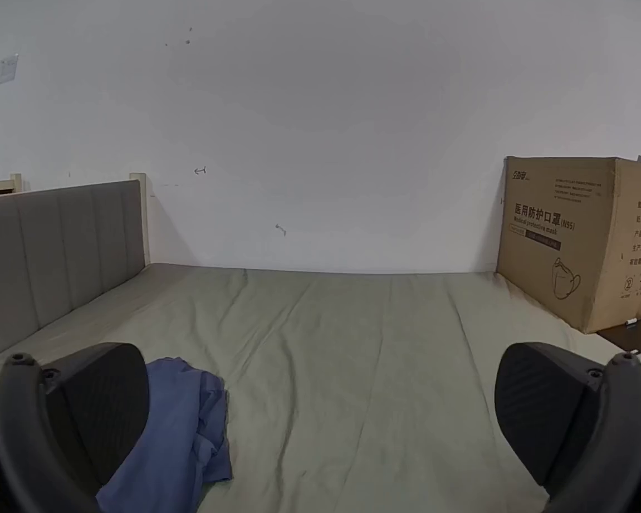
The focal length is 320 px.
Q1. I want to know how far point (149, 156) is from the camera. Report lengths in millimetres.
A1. 1163 mm

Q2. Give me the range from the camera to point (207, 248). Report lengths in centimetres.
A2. 127.0 cm

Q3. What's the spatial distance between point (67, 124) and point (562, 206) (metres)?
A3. 2.081 m

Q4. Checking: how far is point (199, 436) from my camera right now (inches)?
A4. 16.8 in

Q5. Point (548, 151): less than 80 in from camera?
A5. Yes

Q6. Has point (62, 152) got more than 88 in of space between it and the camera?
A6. No

